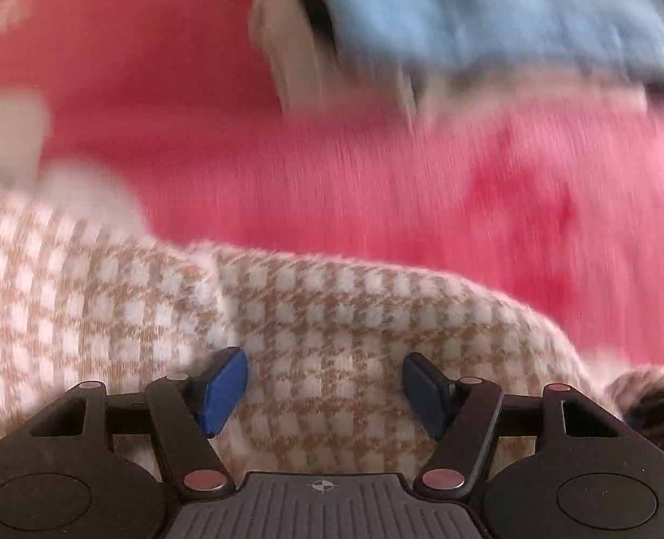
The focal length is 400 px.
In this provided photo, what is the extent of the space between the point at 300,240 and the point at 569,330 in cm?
16.7

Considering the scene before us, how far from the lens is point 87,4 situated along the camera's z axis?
0.20 m

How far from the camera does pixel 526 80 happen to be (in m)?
0.15

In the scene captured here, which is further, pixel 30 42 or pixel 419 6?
pixel 30 42

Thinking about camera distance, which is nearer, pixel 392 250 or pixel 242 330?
pixel 242 330

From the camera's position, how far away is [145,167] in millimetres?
180

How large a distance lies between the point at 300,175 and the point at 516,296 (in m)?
0.13

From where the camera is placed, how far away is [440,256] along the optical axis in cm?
20.1

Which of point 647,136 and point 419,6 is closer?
point 419,6

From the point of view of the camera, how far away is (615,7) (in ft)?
0.46

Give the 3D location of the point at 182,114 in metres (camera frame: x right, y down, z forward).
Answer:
(-0.078, -0.082, 0.188)

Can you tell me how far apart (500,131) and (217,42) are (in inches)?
7.18

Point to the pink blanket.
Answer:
(376,174)

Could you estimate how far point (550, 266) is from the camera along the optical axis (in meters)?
0.21

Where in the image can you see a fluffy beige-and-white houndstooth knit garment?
[107, 303]

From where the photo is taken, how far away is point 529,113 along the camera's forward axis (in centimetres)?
23.6

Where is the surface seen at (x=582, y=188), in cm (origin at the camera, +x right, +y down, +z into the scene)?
(17.2, -5.6, 23.2)

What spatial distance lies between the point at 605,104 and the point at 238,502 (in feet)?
1.07

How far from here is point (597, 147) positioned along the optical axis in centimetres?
24.3
